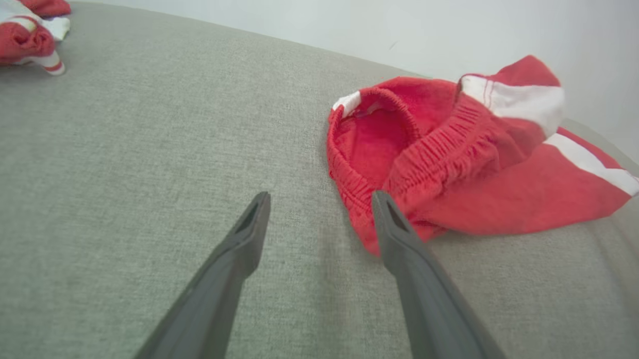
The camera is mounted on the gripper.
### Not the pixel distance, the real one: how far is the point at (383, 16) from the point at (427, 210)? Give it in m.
Just about 0.543 metres.

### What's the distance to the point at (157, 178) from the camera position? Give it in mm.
That's 148 millimetres.

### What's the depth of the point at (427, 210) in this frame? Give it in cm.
It's 14.2 centimetres away.

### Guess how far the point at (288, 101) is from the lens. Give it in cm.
Close to 23.3 centimetres.

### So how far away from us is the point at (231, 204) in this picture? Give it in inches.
The camera is 5.9 inches from the point at (231, 204).

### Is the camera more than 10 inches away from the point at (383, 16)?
Yes.

